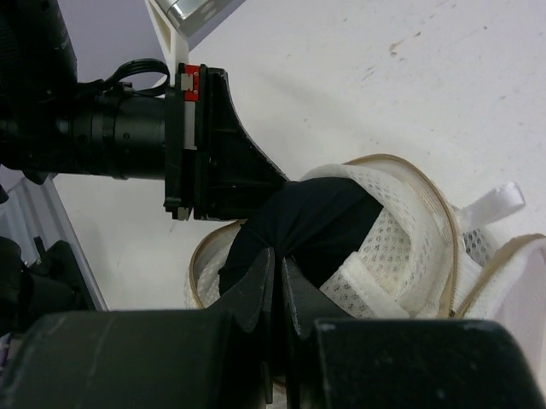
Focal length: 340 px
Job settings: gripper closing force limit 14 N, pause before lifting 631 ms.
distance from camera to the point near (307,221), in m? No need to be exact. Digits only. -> 0.16
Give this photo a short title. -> Robot Gripper Handling Dark Fabric
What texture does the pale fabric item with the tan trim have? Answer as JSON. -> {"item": "pale fabric item with tan trim", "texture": "mesh with small holes"}
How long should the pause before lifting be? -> The pause before lifting should be 631 ms.
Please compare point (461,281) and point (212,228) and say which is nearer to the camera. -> point (461,281)
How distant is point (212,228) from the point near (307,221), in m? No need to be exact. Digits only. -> 0.24
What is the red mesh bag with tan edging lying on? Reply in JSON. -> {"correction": "the mesh item with tan edging is white, not red", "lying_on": "a white surface"}
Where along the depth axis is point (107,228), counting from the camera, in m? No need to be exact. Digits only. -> 0.44
